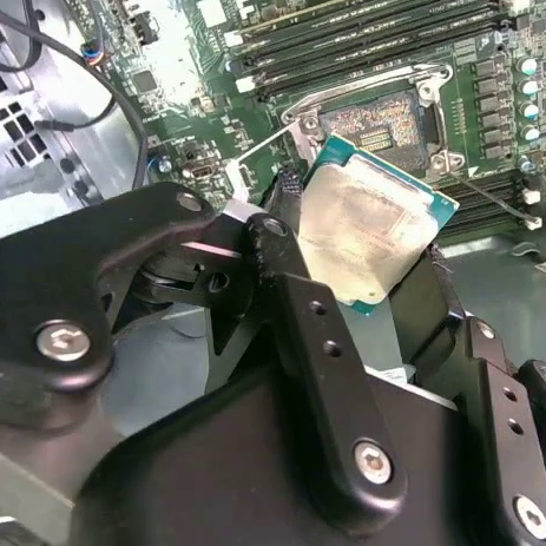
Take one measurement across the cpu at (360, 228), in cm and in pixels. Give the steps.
Actual span ≈ 4.2 cm
Edge pixels: (302, 195), (416, 261)
Span in the image = √((416 − 302)² + (261 − 195)²) = 132 px
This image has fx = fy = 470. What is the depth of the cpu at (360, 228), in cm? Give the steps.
Depth = focal length × actual span ÷ span in the image = 470 × 4.2 ÷ 132 = 15.0 cm
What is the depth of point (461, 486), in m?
0.075
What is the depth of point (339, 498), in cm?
5.7
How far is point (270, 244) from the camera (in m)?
0.104
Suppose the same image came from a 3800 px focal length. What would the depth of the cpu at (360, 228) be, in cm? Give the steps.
Depth = focal length × actual span ÷ span in the image = 3800 × 4.2 ÷ 132 = 120.9 cm
